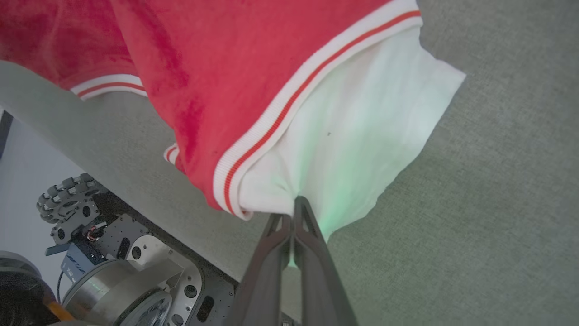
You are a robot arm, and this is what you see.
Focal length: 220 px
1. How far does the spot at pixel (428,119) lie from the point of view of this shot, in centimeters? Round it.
13 centimetres
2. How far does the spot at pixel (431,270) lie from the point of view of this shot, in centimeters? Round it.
16 centimetres
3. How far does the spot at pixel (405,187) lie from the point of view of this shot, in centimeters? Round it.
16 centimetres
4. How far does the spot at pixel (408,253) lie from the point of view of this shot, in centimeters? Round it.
16 centimetres
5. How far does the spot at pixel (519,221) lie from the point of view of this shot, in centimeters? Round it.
14 centimetres
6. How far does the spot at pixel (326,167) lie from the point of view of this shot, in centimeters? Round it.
11 centimetres
